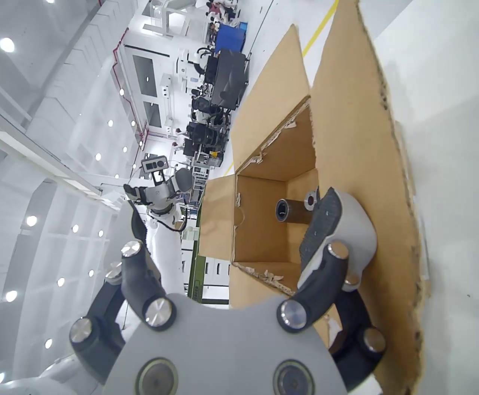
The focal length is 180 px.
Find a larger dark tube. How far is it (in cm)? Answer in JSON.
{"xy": [292, 211], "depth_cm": 37.2}
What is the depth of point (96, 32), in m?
4.01
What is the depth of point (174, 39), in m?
5.34
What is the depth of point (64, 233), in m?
4.51
